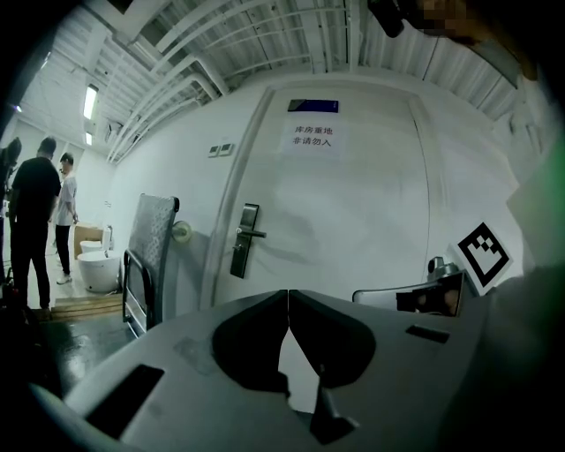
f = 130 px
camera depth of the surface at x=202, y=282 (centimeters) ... 60.6
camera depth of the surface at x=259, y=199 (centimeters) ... 58.0
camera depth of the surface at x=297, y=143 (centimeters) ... 57.5
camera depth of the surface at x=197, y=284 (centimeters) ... 63.6
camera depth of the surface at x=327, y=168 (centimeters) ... 52.4
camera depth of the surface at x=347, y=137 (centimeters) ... 52.3
